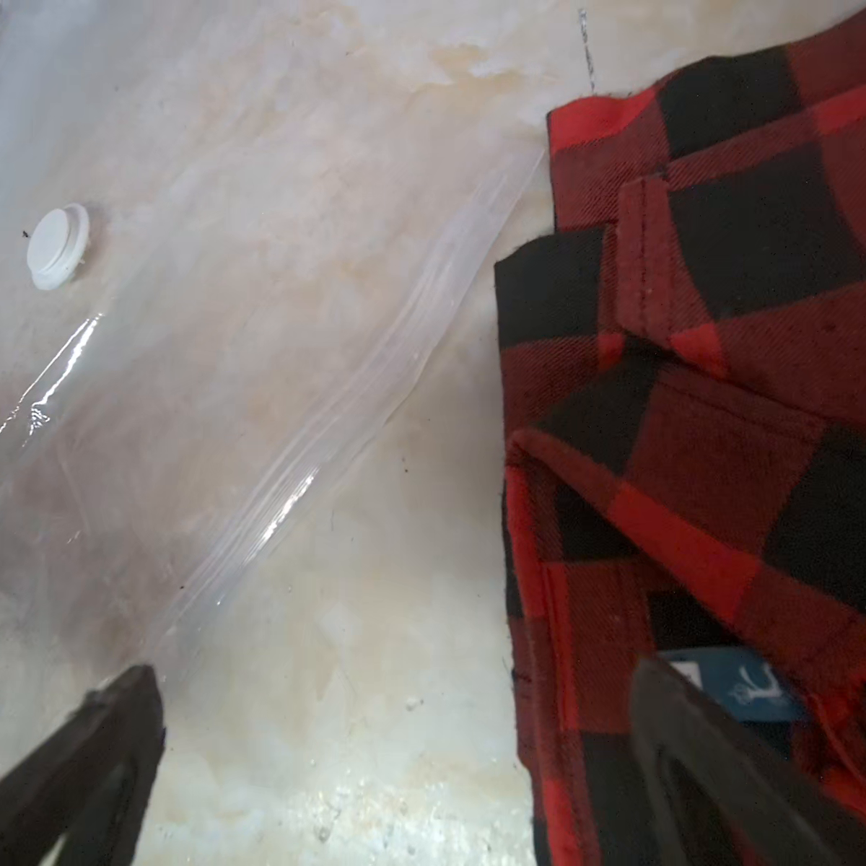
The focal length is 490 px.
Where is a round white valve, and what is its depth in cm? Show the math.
Location: (55, 250)
Endpoints: (48, 289), (65, 206)
Size in the image = √((65 - 48)² + (289 - 206)²) = 85 px
True size ≈ 5.3 cm
Depth = focal length × true size / size in the image = 490 × 5.3 / 85 = 30.6 cm
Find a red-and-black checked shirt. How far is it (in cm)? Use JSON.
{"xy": [792, 311], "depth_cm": 12.3}
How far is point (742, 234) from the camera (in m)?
0.13
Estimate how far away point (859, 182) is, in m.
0.12
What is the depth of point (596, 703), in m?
0.13
